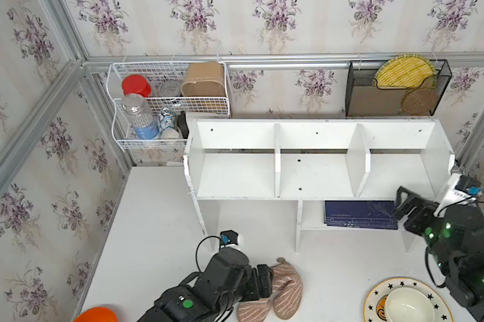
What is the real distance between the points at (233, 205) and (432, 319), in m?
0.650
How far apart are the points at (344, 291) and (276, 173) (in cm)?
38.7
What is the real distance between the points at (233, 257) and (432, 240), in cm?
35.8
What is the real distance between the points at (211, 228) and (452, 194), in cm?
67.9
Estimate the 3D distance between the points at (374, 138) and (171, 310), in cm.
59.5
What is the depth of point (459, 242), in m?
0.557
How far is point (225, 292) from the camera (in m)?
0.607
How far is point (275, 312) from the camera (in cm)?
87.3
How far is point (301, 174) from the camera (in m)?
0.863
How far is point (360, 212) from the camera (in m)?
0.912
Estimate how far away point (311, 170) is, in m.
0.874
